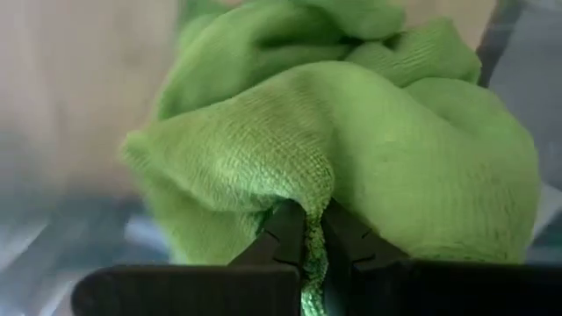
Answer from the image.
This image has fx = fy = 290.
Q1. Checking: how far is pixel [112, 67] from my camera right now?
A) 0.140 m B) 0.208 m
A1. B

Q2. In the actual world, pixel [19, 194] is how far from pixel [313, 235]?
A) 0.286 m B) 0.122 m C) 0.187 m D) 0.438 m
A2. A

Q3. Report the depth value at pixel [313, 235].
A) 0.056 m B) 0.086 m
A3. B

